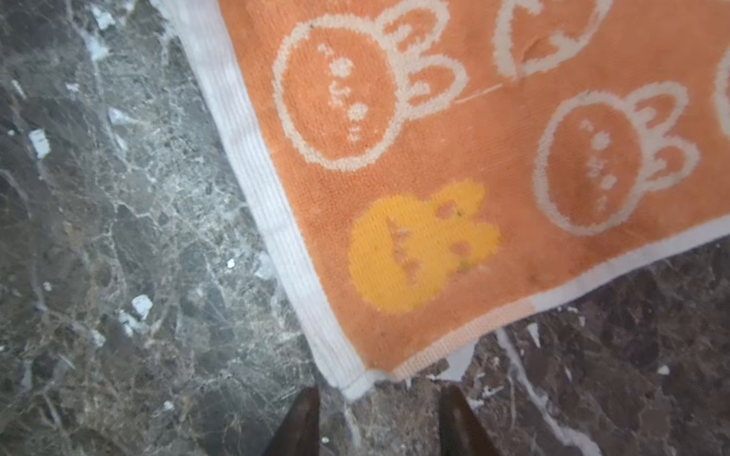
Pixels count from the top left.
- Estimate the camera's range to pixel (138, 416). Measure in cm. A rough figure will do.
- Estimated at 15 centimeters.
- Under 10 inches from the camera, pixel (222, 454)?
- Yep.
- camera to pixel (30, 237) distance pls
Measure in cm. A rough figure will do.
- I'd say 14 centimeters.
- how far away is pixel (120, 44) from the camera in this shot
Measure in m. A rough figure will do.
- It's roughly 0.12 meters from the lens.
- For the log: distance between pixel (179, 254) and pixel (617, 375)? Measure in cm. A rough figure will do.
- Around 18 centimeters, point to point.
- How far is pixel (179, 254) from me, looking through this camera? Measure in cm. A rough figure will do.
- 14 centimeters from the camera.
